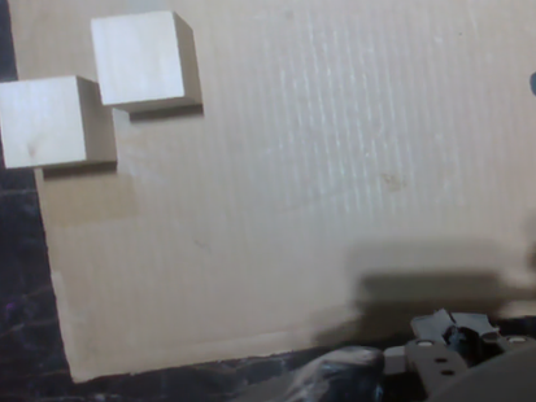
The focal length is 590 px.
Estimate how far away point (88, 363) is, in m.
0.41
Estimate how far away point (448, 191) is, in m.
0.40
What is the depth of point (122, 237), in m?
0.40
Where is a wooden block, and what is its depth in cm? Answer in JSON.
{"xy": [146, 46], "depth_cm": 34.4}
